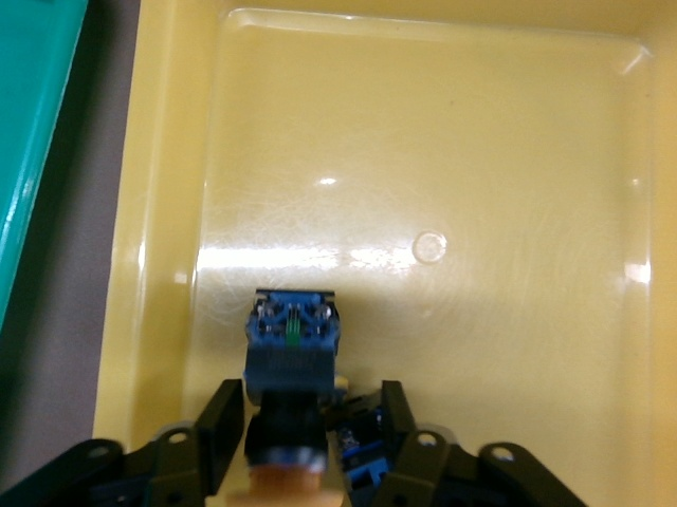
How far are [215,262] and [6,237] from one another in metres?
0.080

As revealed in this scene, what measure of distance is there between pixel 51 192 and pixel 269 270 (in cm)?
10.7

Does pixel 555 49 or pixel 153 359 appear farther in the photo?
pixel 555 49

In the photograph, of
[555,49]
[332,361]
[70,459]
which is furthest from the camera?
[555,49]

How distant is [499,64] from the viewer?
0.203 metres

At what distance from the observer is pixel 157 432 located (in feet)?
0.546

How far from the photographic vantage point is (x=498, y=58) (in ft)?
0.666

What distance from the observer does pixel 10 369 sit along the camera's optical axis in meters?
0.177

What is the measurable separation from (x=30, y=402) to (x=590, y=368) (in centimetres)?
25.6

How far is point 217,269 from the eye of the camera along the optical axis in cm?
18.7

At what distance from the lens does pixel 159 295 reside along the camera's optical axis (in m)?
0.167

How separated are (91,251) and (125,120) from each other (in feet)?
0.208

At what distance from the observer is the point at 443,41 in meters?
0.203

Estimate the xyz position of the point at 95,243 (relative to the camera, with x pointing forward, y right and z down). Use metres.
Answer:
(0.186, -0.112, -0.005)

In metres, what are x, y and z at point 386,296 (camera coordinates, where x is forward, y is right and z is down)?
(0.190, 0.021, 0.019)

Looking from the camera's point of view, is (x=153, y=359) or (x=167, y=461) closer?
(x=167, y=461)

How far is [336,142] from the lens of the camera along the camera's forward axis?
195mm

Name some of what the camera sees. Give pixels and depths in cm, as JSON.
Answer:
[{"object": "blue-bodied yellow-capped button", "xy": [291, 343], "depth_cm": 14.8}]
